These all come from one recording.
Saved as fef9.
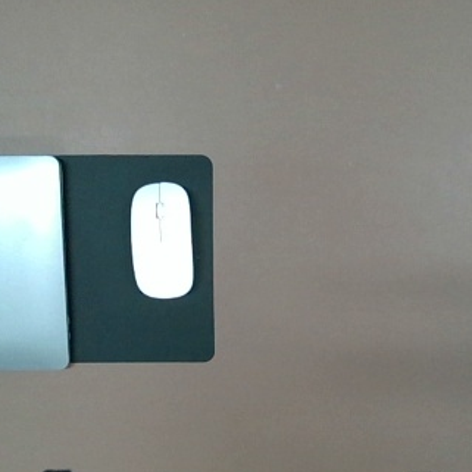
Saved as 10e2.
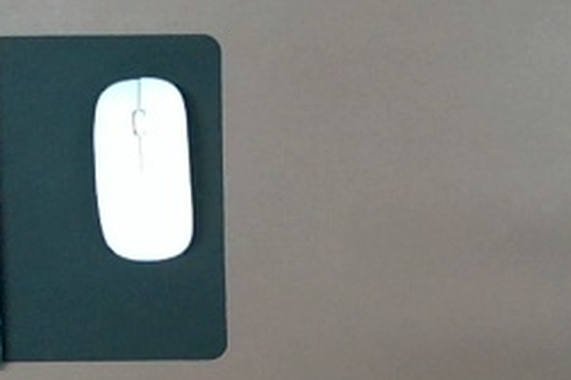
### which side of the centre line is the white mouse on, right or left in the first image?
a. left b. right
a. left

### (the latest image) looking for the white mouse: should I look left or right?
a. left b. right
a. left

